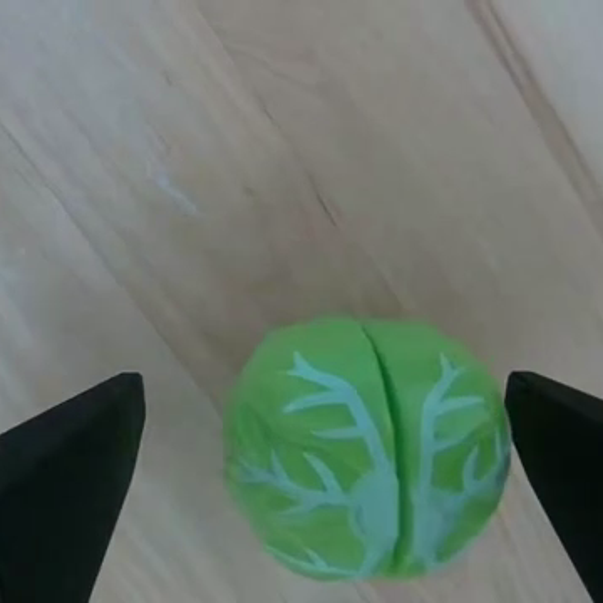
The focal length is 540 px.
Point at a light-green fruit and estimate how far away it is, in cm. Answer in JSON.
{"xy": [367, 438], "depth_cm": 8.6}
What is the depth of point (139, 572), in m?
0.127
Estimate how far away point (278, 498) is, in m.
0.088
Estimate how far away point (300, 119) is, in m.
0.116
